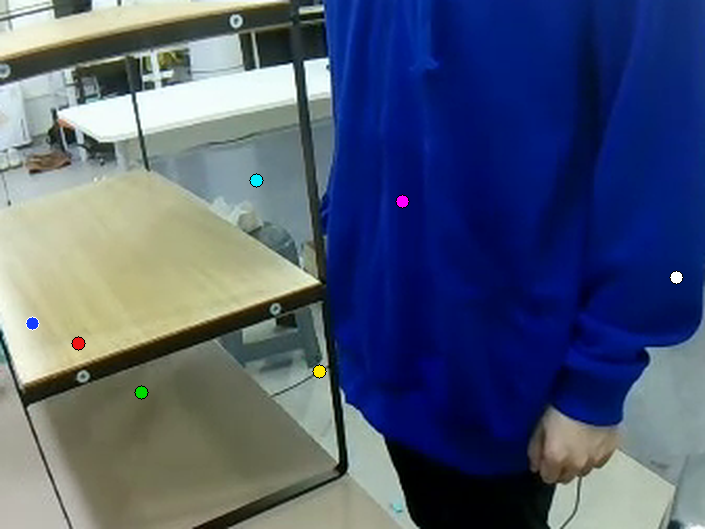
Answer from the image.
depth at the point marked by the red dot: 0.442 metres
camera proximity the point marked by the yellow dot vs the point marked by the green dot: the point marked by the green dot
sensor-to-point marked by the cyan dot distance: 3.815 metres
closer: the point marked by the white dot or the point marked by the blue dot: the point marked by the blue dot
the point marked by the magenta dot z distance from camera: 0.686 metres
